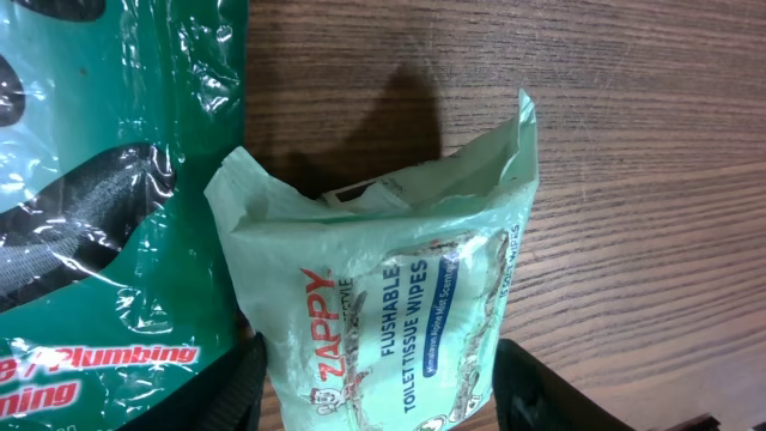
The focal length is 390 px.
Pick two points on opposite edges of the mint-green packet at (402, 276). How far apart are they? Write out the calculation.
True size ≈ 6.5 cm
Edge pixels: (242, 309), (517, 253)
Apparent size = √((517 - 242)² + (309 - 253)²) = 281 px
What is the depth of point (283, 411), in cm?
10.4
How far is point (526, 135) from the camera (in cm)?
8.6
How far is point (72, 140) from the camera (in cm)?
7.0
